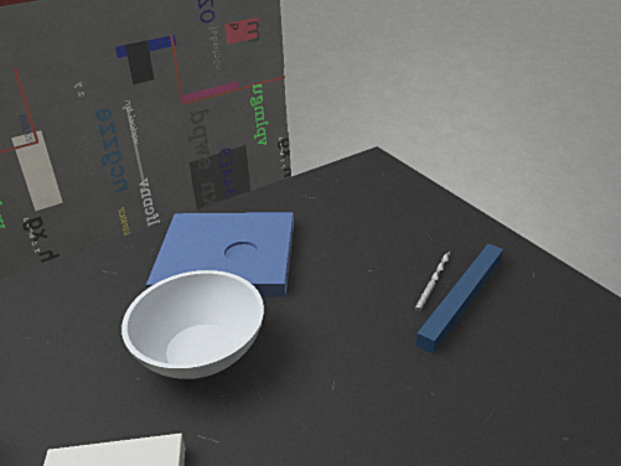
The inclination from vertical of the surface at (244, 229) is 90 degrees.
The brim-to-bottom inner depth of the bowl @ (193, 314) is 0.033 m.
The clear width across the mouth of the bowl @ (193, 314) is 0.093 m.
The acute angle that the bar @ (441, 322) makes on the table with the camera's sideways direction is 54 degrees.
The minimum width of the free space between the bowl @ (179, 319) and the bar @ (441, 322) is 0.115 m.
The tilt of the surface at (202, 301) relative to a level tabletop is 51 degrees.
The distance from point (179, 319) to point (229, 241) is 0.101 m.
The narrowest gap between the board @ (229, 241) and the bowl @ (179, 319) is 0.020 m.
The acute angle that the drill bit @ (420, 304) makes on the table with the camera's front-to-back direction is 30 degrees.
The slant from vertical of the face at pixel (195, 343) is 90 degrees.
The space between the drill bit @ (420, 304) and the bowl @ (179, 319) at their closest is 0.126 m.
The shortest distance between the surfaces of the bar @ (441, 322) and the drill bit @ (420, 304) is 0.014 m.
